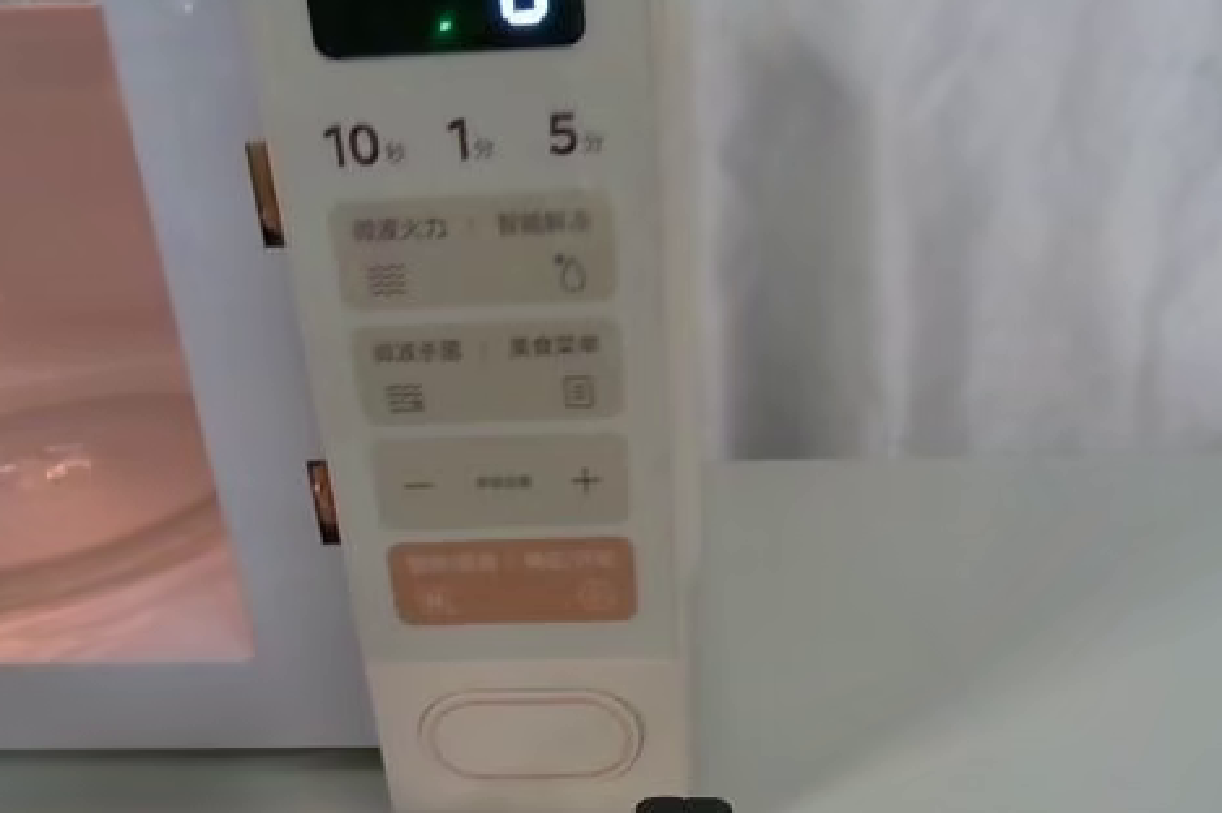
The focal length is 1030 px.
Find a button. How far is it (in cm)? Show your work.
Location: (530, 733)
Endpoints: (420, 734), (642, 734)
Span in pixels = 642 - 420 = 222 px
Real span ~ 5.8 cm
Depth = focal length * real span / span in pixels = 1030 * 5.8 / 222 = 26.9 cm
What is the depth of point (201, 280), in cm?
21.8
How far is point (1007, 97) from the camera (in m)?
0.508
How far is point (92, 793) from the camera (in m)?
0.309
